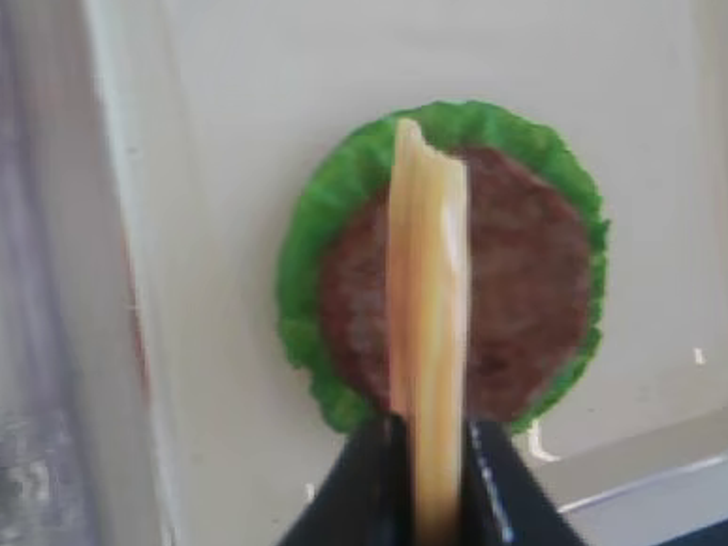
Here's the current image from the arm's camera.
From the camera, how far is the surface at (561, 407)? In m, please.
0.347 metres.

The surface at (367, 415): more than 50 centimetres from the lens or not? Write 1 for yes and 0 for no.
0

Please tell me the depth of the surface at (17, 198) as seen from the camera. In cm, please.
28.3 centimetres or so.

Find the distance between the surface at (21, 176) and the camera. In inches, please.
Close to 11.1 inches.

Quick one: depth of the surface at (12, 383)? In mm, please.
Its depth is about 285 millimetres.

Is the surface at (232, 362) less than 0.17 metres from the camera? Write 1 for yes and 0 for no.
0

